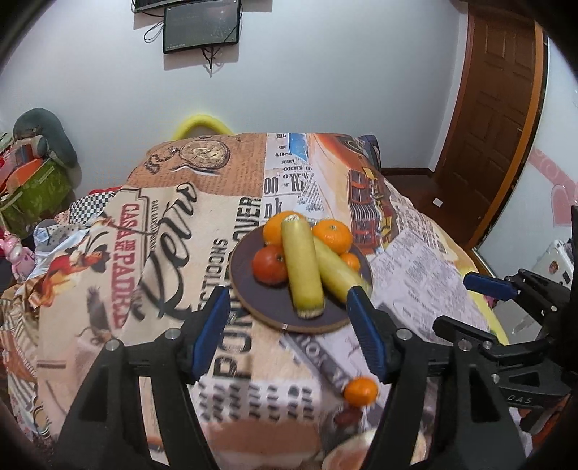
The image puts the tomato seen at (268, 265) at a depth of 10.3 inches.
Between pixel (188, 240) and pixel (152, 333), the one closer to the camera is pixel (152, 333).
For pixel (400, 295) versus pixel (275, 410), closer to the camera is pixel (275, 410).
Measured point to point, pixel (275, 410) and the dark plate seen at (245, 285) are 6.0 inches apart.
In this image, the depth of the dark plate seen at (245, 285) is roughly 10.5 inches.
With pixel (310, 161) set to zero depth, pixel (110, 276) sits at -11.1 inches.
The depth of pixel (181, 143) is 19.7 inches.
